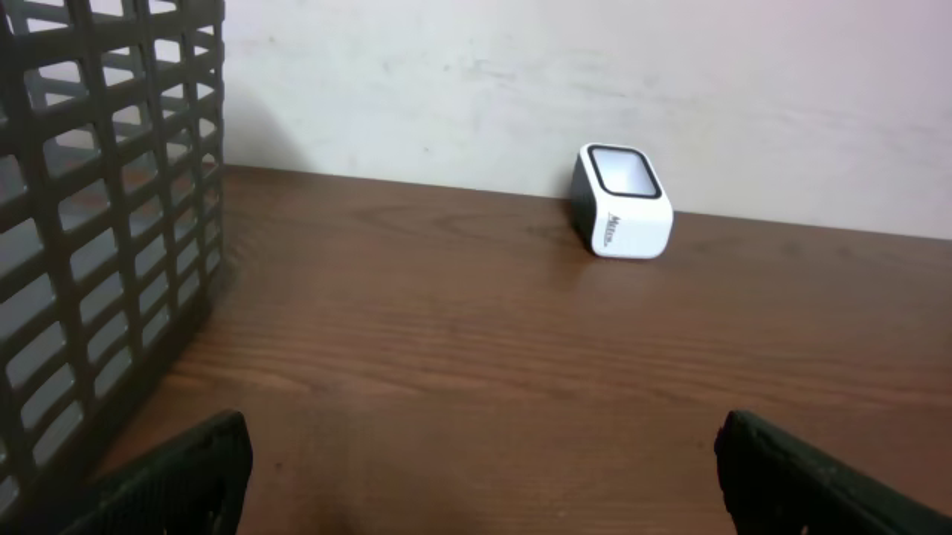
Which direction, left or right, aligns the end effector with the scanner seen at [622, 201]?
Right
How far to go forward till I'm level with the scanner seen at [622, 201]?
Around 39.2 centimeters
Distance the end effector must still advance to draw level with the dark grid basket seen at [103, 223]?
Around 11.3 centimeters
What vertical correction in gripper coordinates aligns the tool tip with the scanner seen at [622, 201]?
Down: 8.0 centimeters
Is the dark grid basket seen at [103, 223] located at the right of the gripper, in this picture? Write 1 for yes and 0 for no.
0
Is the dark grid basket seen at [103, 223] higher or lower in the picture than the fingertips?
Higher
